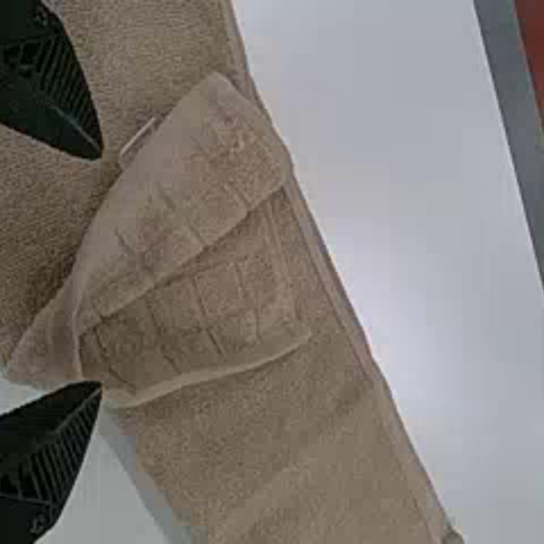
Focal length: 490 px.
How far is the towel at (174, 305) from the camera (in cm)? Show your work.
Physical size: about 19.1 cm
Edges: (8, 377), (321, 243)
Size in pixels = sqrt((321 - 8)^2 + (377 - 243)^2) = 340 px
Distance = focal length * physical size / size in pixels = 490 * 19.1 / 340 = 27.5 cm
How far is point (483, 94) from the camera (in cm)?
42.3
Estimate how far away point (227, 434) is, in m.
0.289
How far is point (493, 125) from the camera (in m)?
0.431
